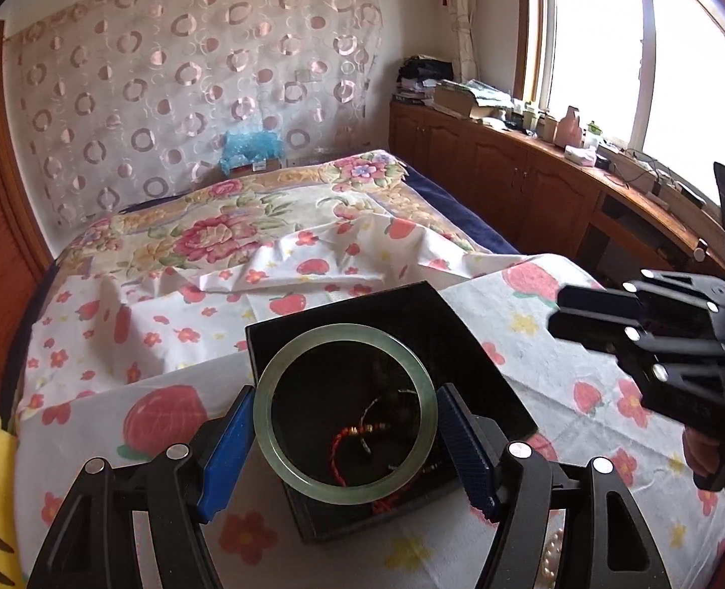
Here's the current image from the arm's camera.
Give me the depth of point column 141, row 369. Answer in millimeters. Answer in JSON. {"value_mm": 431}
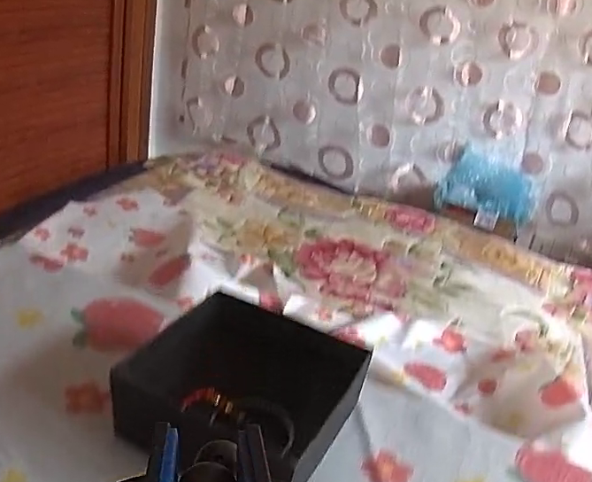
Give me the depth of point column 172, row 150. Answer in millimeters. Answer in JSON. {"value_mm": 2523}
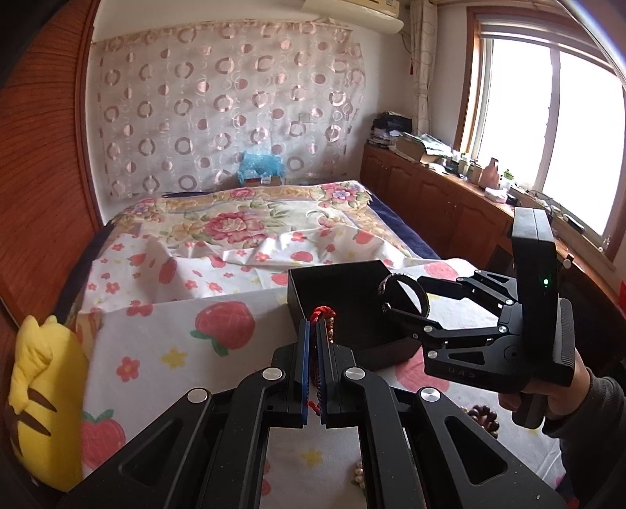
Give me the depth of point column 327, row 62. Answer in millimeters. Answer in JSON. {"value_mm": 1469}
